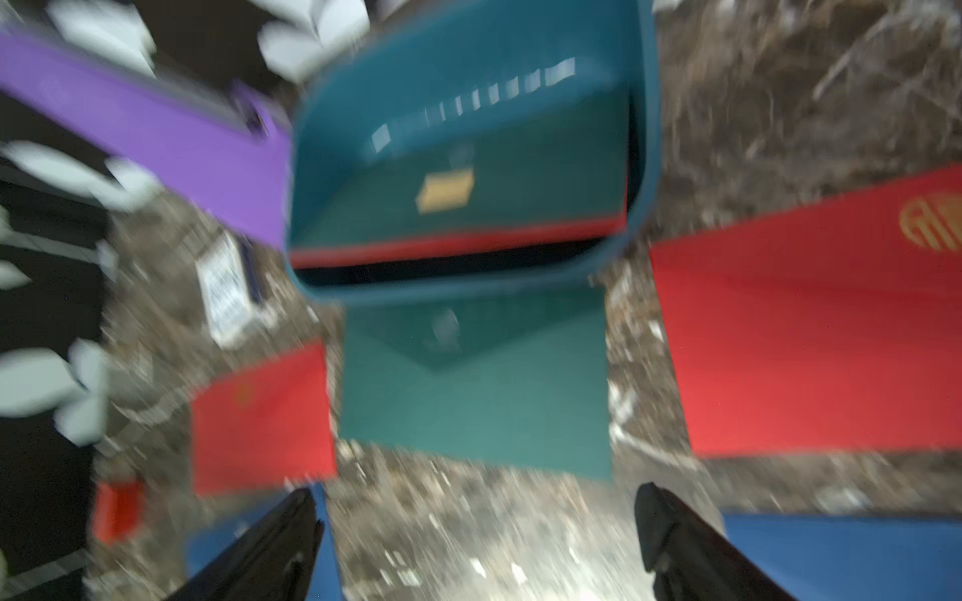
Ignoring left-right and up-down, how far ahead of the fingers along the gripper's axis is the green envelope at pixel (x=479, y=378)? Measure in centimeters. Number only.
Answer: 13.1
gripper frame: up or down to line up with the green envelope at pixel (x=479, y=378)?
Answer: down
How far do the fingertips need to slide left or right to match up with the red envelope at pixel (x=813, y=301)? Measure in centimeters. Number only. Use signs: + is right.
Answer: 16.4
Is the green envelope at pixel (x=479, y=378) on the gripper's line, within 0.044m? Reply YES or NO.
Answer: NO
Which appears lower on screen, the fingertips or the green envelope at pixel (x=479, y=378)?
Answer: the fingertips
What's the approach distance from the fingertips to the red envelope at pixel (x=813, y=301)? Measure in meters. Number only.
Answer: 0.087
